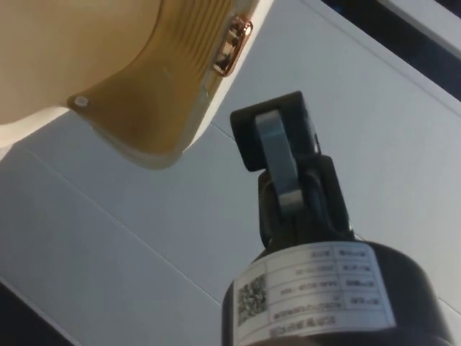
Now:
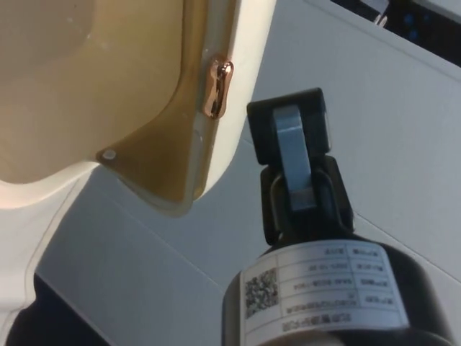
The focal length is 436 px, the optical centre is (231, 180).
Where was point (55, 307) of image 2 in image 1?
out of view
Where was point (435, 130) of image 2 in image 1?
[357, 104]
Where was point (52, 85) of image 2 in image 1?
[13, 21]
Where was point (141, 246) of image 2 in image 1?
[61, 200]
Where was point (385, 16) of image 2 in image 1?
out of view
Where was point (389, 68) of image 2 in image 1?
[322, 40]
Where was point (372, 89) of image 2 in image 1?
[305, 59]
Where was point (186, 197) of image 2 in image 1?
[174, 151]
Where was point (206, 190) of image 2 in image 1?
[191, 145]
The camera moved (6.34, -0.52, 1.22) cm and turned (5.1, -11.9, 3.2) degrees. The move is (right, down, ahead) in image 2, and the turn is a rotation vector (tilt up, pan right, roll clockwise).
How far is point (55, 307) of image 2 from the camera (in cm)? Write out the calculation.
In image 1: out of view, so can't triangulate
Depth ~ 154.2 cm
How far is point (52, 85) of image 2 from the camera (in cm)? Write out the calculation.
In image 1: (13, 21)
Lens distortion: small
With the camera's turn undone = (13, 21) rotated by (-5.1, 11.9, -3.2) degrees = (114, 83)
Parallax in x = 114 - 52 = 62 px
Pixels from centre = 114 - 231 = -117 px
Depth = (focal length * move right - pixels from centre * move ahead) / parallax = (436 * 6.34 - (-117) * 1.22) / 62 = (2764.24 - (-142.74)) / 62 = 2906.98 / 62 = 46.9 cm
